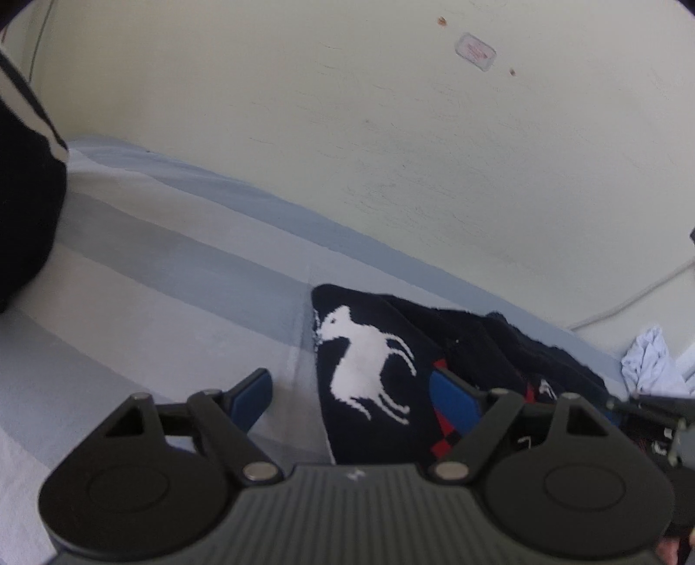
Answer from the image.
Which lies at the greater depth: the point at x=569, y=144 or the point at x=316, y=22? The point at x=569, y=144
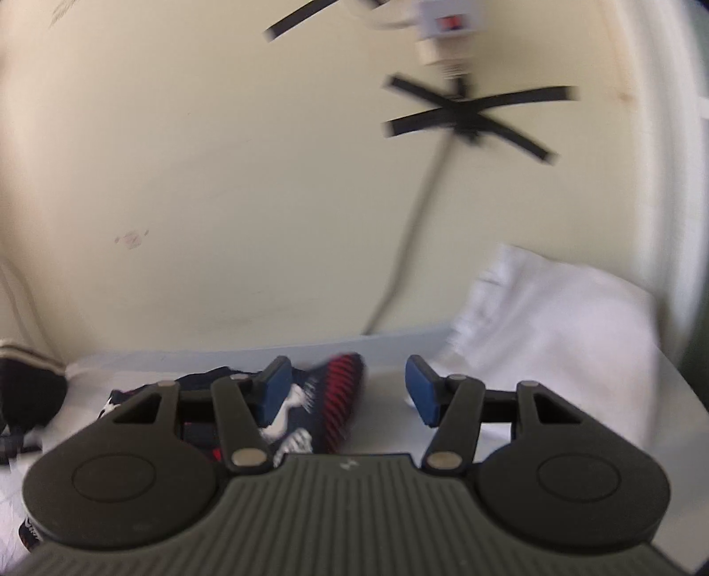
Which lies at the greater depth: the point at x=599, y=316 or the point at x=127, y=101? The point at x=127, y=101
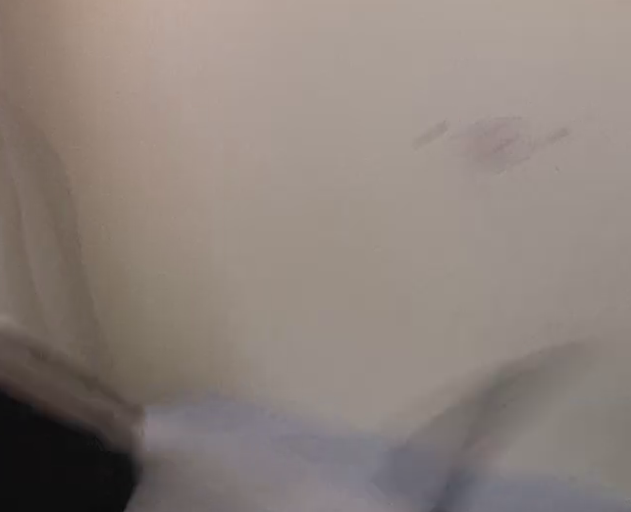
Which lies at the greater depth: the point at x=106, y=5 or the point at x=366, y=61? The point at x=106, y=5
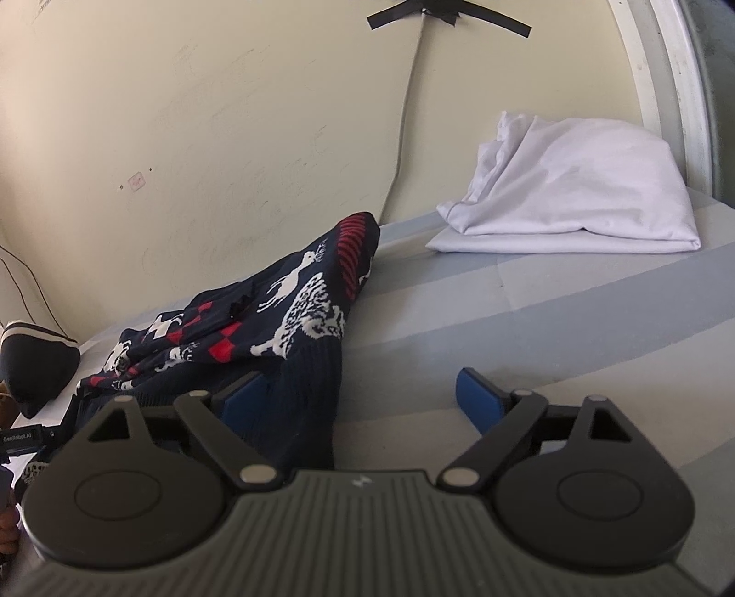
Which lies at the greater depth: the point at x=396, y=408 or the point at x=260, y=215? The point at x=260, y=215
